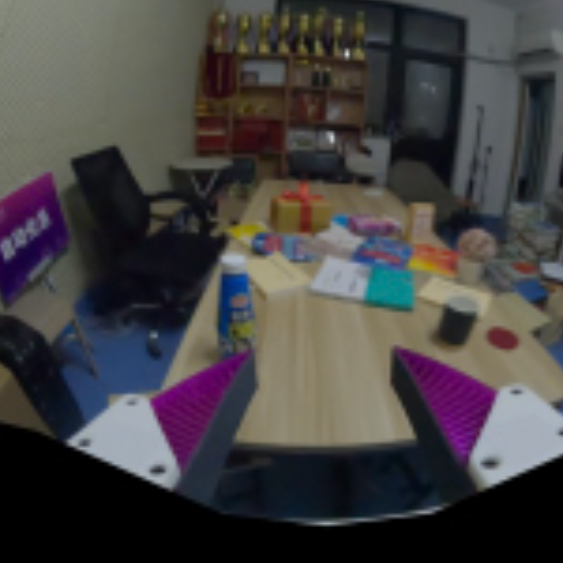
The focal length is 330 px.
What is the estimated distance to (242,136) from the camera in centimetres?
339.0

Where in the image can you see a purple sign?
(24, 234)

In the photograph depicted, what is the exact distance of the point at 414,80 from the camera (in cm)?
307.9

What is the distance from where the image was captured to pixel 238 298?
545mm

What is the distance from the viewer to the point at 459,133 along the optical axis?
129.18 inches

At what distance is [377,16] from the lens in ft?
8.95

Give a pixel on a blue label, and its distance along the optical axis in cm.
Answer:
(238, 305), 54.9 cm

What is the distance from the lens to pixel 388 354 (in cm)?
66.6

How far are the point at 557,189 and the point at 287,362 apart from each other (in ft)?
10.64

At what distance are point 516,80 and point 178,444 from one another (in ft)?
15.78

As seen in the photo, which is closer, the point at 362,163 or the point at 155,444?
the point at 155,444

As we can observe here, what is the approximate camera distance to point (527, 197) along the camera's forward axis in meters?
3.17

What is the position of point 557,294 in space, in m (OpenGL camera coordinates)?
(1.872, -0.186, -1.671)

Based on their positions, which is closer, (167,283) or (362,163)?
(167,283)

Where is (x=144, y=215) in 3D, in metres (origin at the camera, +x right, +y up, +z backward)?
(-0.841, 0.363, -1.839)

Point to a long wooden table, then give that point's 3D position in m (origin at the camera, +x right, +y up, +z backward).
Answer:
(320,335), at (0.086, -0.125, -0.733)

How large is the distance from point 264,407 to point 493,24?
468.1cm

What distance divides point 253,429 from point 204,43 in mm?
3700

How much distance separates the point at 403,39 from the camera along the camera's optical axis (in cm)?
283.6

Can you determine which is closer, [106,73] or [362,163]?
[106,73]
